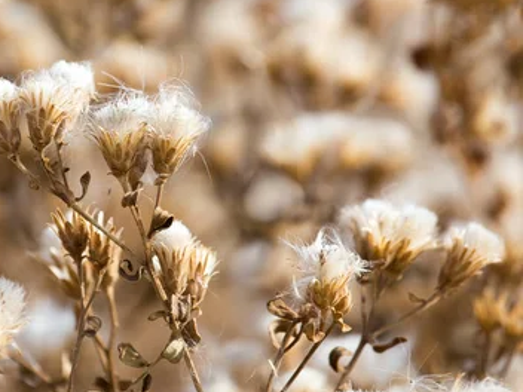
viewer distance to the white fluffy seed head at 321,285 - 21.9 centimeters
viewer distance to the plant stem at 174,325 - 21.8 centimeters
viewer distance to the spot at 391,254 - 23.7 centimeters
viewer distance to the spot at 179,265 - 22.2 centimeters
